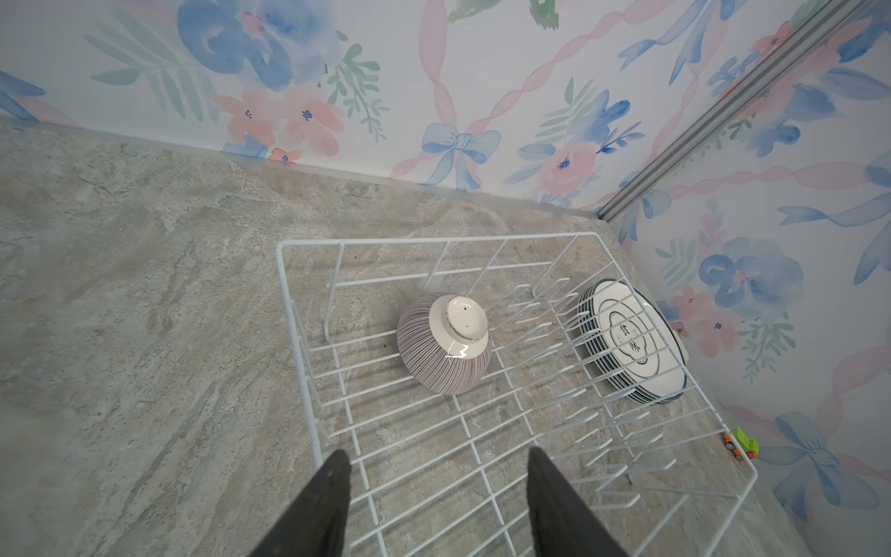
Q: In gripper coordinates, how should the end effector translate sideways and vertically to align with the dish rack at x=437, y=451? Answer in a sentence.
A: It's 0.2 centimeters right and 20.1 centimeters down.
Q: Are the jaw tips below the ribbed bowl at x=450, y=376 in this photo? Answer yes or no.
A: Yes.
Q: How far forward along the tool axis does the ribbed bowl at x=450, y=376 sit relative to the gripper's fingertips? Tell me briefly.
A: 17.9 centimeters in the pointing direction.
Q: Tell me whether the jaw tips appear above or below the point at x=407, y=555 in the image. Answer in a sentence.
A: In the image, the jaw tips are above the point at x=407, y=555.
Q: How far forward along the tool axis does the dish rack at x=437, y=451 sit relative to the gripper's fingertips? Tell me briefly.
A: 15.7 centimeters in the pointing direction.
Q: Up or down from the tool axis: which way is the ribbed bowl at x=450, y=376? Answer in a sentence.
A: You'd move down.
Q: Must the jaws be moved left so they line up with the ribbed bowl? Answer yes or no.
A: no
